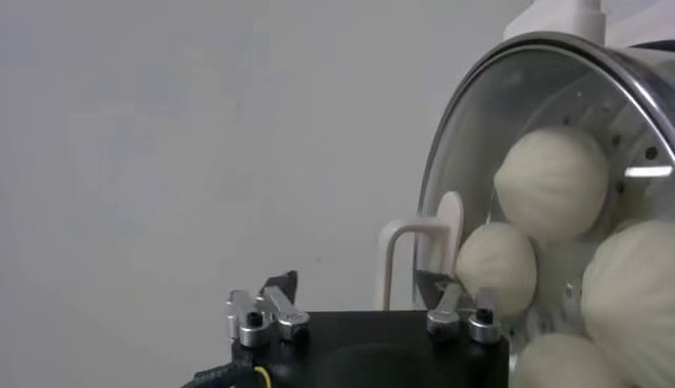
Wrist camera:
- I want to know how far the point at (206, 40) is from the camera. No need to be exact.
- 51 cm
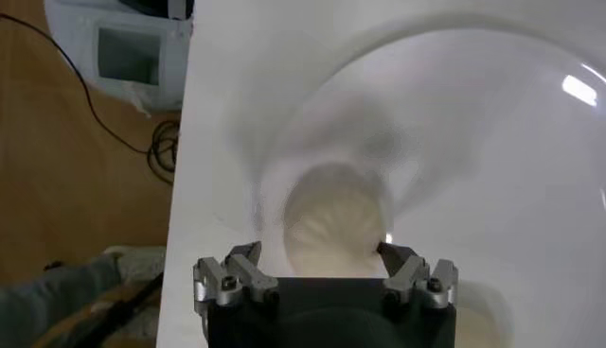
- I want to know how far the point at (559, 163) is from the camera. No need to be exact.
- 25 cm
